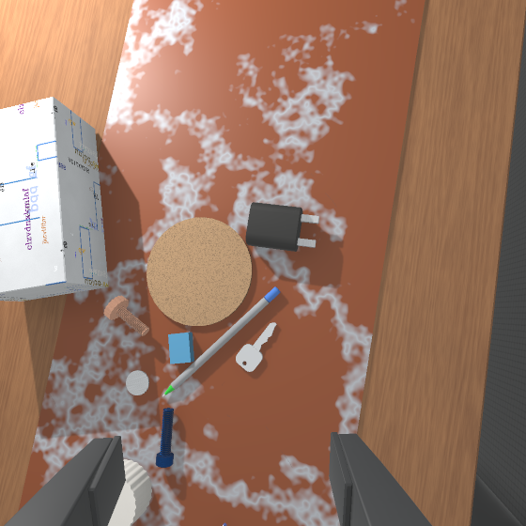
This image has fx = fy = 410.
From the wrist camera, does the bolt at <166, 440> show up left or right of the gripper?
left
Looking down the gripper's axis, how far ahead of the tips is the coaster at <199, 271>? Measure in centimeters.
26.0
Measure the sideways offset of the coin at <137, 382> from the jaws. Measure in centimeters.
left: 10.3
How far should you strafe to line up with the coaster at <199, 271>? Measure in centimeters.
left: 4.4
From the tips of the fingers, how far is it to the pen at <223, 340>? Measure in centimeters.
24.1
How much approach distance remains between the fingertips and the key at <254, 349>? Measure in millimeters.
225
